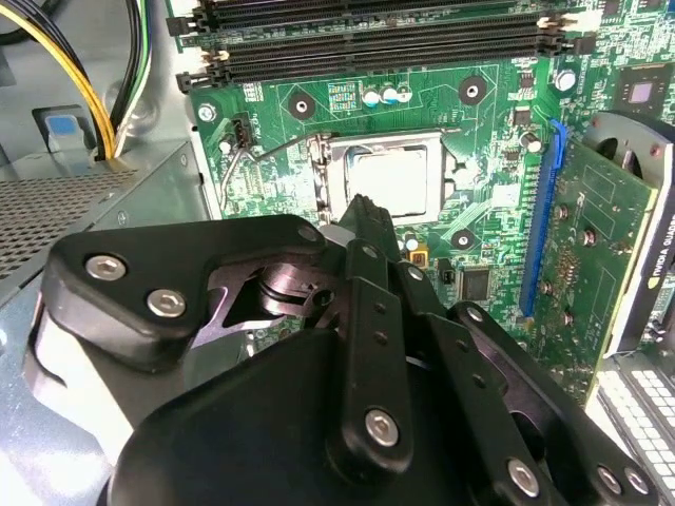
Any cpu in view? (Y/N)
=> Y
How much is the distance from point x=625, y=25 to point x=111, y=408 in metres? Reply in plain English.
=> Roughly 0.22m in a straight line.
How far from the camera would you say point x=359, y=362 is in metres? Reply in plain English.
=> That's 0.07m.
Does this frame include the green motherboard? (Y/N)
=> Y
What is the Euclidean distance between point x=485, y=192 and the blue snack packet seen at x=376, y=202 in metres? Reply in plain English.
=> This image doesn't seem to have a blue snack packet in it.
